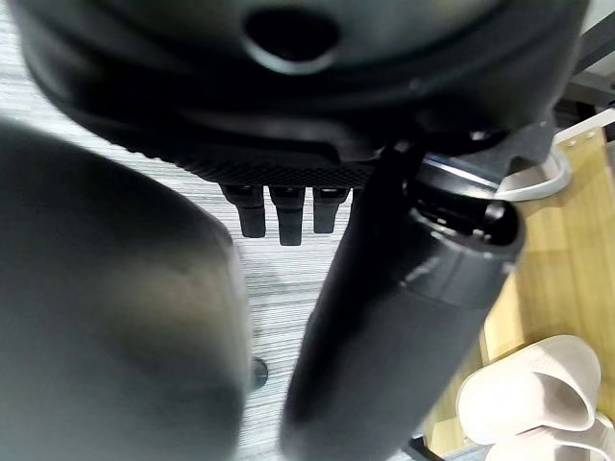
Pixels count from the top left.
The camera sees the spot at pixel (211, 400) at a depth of 81 mm.
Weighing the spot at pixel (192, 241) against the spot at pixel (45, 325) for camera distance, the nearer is the spot at pixel (45, 325).
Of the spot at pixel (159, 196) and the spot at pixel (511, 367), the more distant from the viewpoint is the spot at pixel (511, 367).
